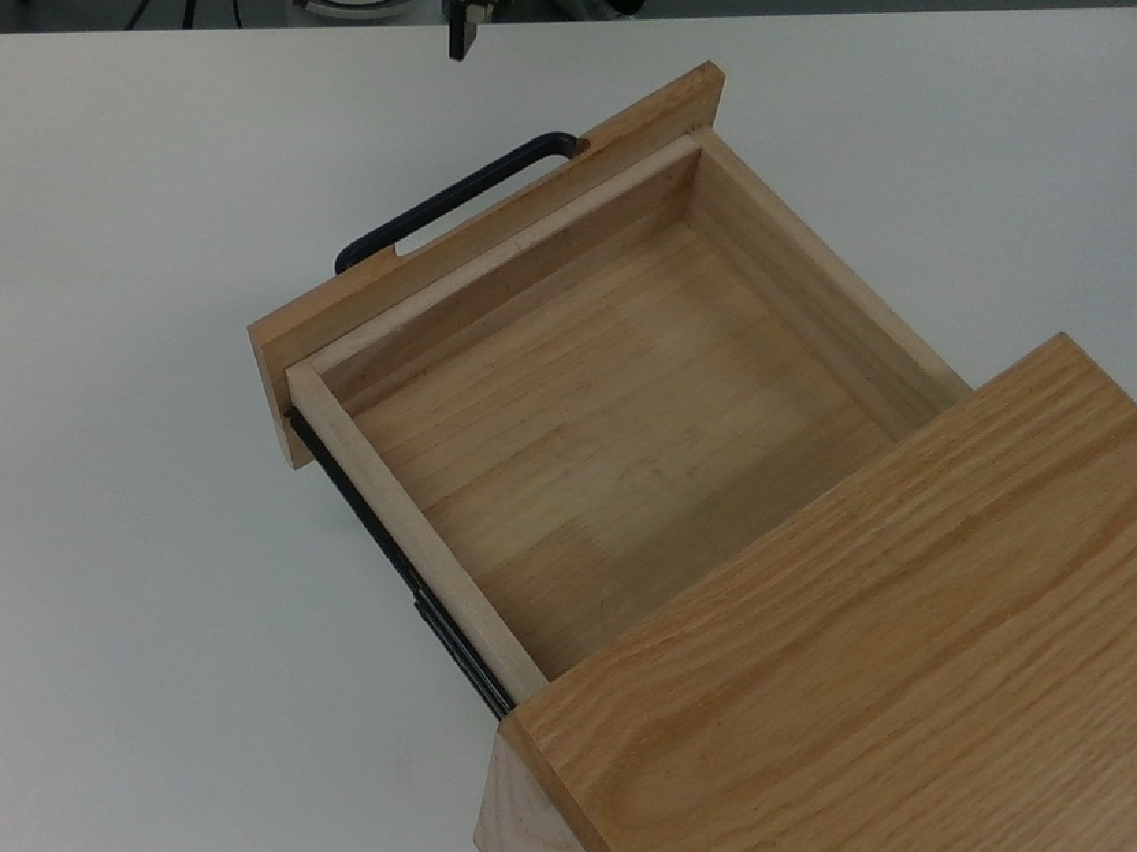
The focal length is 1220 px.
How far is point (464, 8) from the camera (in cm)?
61.8
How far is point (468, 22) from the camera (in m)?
0.62
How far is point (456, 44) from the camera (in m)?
0.64
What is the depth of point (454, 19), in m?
0.62
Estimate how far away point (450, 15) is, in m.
0.62
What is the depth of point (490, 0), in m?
0.60
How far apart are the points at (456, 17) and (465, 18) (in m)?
0.006
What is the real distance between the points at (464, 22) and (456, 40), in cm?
1.0
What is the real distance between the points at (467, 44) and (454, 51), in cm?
0.8
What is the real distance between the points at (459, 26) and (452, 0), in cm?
1.8
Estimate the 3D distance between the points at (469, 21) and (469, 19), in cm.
0.1
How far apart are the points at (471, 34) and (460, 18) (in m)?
0.01
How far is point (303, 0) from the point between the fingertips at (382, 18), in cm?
4.4
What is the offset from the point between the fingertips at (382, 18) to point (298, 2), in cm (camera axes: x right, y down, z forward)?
-4.5, -0.9, 0.0
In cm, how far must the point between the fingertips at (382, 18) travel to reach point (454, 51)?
4.9
